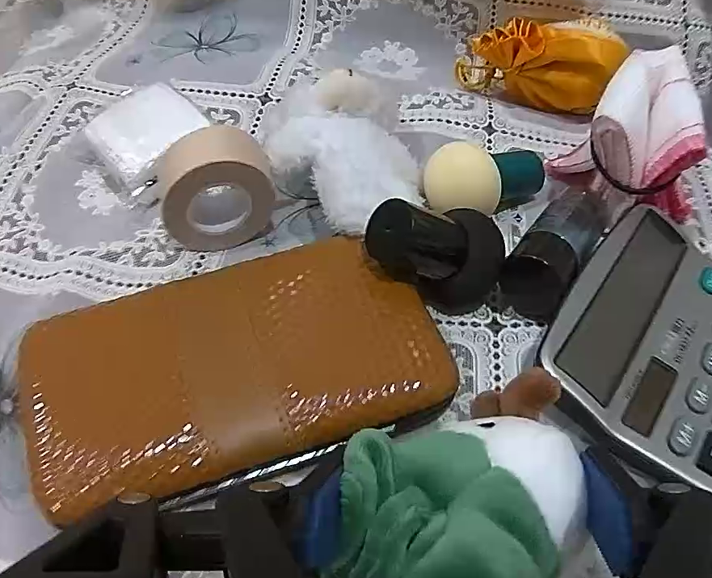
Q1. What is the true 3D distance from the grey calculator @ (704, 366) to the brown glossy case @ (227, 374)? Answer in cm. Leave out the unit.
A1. 17.5

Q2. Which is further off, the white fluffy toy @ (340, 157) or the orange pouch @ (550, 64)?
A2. orange pouch

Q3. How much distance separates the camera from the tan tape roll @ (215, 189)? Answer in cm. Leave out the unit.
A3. 23.2

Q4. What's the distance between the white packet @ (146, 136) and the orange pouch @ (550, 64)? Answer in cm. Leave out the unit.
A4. 20.8

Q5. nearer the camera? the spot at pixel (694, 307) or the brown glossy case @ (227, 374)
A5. brown glossy case @ (227, 374)

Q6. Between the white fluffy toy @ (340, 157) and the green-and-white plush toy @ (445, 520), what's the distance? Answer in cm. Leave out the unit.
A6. 16.5

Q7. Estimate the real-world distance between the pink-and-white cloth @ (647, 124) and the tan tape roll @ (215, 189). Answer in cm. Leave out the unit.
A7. 18.1

